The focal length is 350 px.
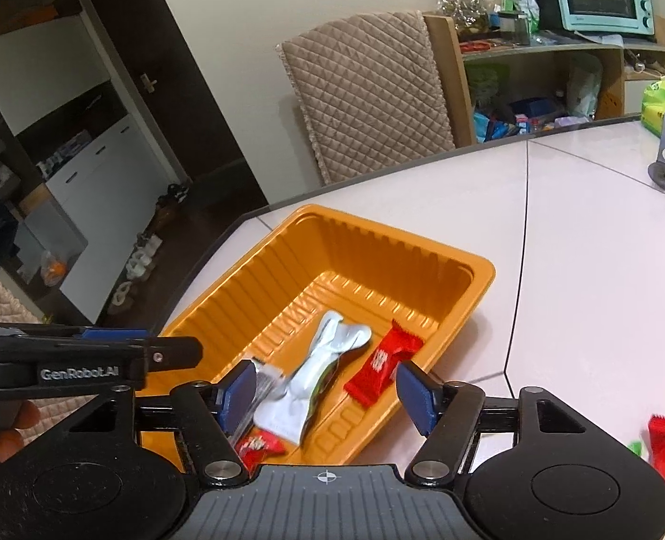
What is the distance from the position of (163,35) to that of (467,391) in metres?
3.01

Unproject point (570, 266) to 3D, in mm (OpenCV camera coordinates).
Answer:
(226, -5, 282)

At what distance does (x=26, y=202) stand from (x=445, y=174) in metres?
2.22

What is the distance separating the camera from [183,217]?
97.38 inches

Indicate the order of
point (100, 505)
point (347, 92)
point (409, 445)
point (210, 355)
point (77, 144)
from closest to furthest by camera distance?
point (100, 505)
point (409, 445)
point (210, 355)
point (347, 92)
point (77, 144)

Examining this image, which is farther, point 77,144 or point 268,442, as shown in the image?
point 77,144

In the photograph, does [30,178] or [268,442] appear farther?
[30,178]

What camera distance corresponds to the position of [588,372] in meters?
0.21

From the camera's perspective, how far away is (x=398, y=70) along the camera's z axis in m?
0.89

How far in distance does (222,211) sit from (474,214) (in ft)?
7.12

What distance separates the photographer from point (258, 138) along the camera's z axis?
1.27 metres

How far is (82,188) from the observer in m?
1.78

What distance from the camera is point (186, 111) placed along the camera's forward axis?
250.1cm

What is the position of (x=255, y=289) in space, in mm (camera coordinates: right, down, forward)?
(-75, 19, 339)

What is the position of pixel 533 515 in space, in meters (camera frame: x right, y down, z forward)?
(0.032, 0.038, 0.039)

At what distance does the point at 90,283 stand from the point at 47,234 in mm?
422

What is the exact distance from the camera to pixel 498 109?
1050 mm

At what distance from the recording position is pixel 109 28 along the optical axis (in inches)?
75.85

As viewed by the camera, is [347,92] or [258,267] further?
[347,92]

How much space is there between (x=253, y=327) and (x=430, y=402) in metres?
0.27

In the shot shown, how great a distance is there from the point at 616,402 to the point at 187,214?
8.822 ft

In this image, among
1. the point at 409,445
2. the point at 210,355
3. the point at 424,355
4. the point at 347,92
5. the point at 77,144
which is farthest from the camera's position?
the point at 77,144

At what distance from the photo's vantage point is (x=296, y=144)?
1.29m
